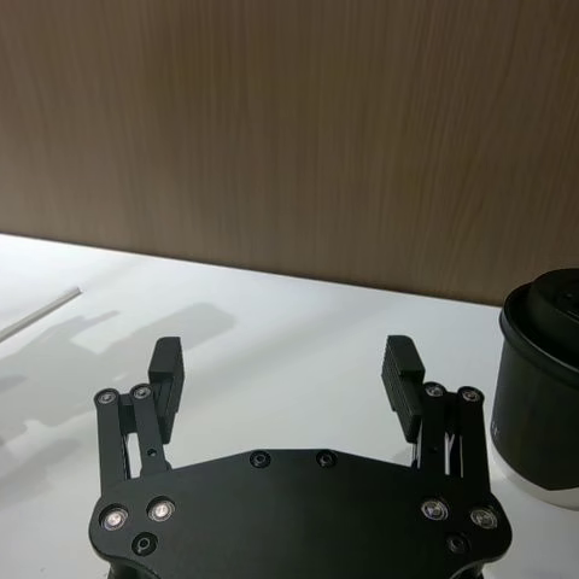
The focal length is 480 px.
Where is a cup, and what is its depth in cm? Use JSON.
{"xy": [571, 375], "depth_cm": 19.9}
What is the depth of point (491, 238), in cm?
37.0
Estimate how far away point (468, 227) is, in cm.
37.2
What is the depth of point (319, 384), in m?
0.334
